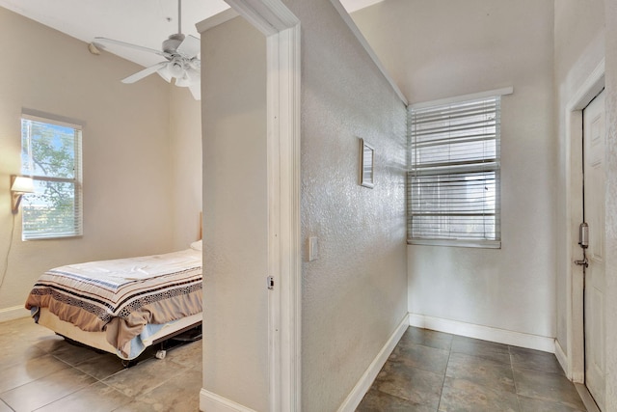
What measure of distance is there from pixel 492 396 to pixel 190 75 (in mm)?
3668

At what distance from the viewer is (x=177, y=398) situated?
202 cm

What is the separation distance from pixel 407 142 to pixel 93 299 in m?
3.23

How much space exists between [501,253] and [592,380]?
3.60ft

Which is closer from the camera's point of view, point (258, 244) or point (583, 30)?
point (258, 244)

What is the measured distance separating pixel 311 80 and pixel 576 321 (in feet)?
8.17

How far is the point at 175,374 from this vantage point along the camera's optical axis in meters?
2.31

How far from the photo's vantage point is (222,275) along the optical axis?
174 cm

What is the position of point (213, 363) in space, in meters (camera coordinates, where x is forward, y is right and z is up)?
(1.78, -0.56, -0.93)

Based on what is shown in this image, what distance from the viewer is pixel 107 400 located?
199cm

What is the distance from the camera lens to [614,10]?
908 millimetres

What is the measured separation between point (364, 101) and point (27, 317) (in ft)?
14.6

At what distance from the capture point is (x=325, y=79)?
1.58 meters

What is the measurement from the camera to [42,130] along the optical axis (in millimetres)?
3766

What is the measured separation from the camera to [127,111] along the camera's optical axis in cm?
462

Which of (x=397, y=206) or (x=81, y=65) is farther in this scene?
(x=81, y=65)

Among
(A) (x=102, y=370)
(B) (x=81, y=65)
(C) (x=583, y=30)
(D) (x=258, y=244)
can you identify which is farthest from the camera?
(B) (x=81, y=65)

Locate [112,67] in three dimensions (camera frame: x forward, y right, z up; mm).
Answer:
(4426, -2892, 2047)

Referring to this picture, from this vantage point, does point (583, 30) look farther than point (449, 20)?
No

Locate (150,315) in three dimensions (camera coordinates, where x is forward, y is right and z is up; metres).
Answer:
(2.38, -1.25, -0.86)

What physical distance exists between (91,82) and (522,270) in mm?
5685

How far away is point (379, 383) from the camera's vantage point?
215 cm

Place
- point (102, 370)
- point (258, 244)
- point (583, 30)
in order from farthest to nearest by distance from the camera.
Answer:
point (102, 370) > point (583, 30) > point (258, 244)
